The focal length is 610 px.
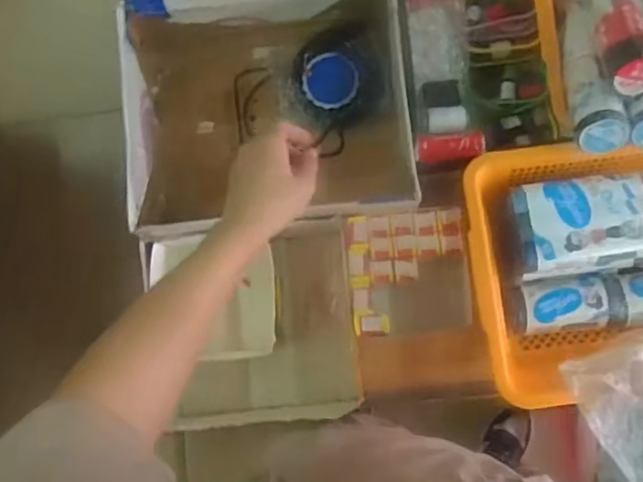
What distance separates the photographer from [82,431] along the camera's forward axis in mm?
409

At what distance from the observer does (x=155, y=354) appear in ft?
1.505

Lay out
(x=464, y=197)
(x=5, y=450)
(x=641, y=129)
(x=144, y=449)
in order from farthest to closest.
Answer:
(x=464, y=197) > (x=641, y=129) > (x=144, y=449) > (x=5, y=450)

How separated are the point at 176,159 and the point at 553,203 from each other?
1.655 ft

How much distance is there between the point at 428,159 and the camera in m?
0.709

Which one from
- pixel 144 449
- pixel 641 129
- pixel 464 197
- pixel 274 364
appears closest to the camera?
pixel 144 449

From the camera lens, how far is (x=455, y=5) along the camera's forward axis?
0.769 meters

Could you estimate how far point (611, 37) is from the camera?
0.632 metres

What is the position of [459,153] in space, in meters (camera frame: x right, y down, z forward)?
(0.163, -0.102, 0.713)

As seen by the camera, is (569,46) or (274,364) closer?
(569,46)

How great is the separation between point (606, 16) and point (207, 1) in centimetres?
45.6

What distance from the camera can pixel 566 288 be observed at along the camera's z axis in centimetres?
71.8

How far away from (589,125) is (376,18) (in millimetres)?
326

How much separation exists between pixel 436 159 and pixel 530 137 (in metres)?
0.163

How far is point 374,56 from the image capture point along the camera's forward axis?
2.628 ft

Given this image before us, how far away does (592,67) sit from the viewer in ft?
2.159

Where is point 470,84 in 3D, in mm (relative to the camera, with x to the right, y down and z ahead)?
(195, -203, 794)

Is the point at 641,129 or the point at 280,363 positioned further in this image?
the point at 280,363

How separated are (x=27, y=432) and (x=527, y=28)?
28.10 inches

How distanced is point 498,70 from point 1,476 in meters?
0.707

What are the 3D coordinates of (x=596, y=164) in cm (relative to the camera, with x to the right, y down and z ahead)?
(30.8, -8.5, 67.6)

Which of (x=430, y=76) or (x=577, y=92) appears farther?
(x=430, y=76)

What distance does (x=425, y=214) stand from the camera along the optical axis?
709 mm
